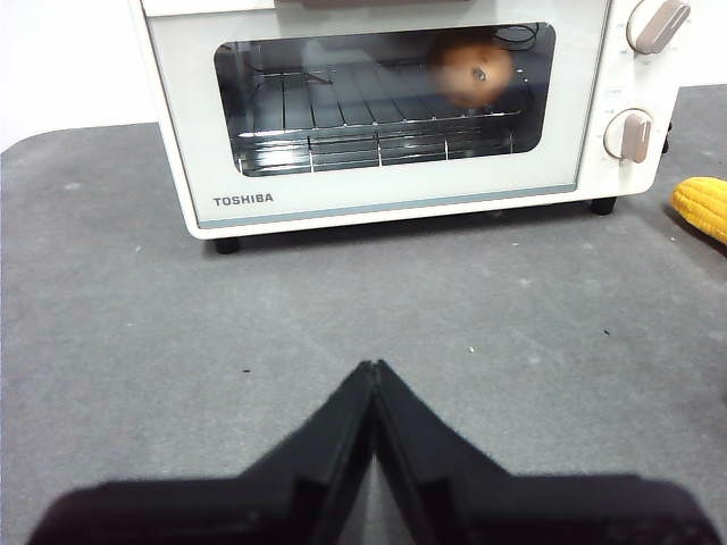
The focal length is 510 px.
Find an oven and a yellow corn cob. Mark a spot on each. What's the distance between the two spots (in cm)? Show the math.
Oven: at (539, 133), depth ≈ 37.7 cm
Yellow corn cob: at (698, 198), depth ≈ 40.2 cm
Offset in the image plane ≈ 13.8 cm
Depth offset = 40.2 - 37.7 = 2.5 cm
Straight-line distance = √(offset in the image plane² + depth offset²) = √(13.8² + 2.5²) = 14.0 cm
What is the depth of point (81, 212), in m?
0.478
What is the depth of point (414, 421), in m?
0.096
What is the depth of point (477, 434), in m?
0.256
